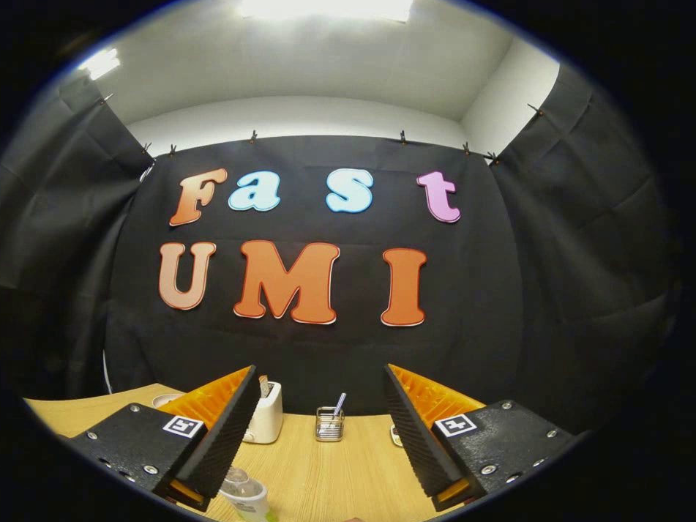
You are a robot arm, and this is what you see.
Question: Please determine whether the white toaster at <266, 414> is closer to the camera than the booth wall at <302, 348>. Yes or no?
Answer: yes

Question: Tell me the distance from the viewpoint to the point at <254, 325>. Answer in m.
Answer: 0.709 metres

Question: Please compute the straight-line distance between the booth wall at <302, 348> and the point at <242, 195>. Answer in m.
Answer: 0.723 metres

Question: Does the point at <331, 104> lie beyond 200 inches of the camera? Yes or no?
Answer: no

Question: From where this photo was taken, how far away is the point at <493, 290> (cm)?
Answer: 76.0 centimetres

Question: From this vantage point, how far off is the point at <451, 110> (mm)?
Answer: 1772 millimetres

